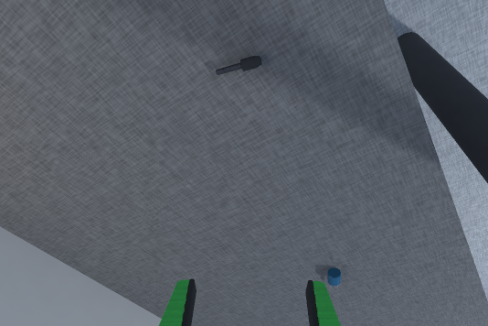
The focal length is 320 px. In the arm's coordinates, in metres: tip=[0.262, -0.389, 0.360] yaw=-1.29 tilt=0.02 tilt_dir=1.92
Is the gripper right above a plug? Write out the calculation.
Plug: pixel (243, 65)
Going straight down, the gripper lands at: (261, 44)
Error right in the image ≈ -0.019 m
Error up in the image ≈ -0.018 m
Image right, in the arm's axes = (cos(yaw), sin(yaw)) = (cos(-1.29), sin(-1.29)) = (0.277, -0.961)
Image up, in the arm's axes = (-sin(yaw), cos(yaw)) = (0.961, 0.277)
Move = error right · image right + error up · image up = -0.019 · (0.277, -0.961) + (-0.018) · (0.961, 0.277) = (-0.023, 0.013) m
New position = tip + move = (0.262, -0.389) + (-0.023, 0.013) = (0.239, -0.376) m
Distance to move = √((-0.023)² + 0.013²) = 0.026 m
Lined up (within 0.02 m)? 0.026 ≥ 0.02, so no
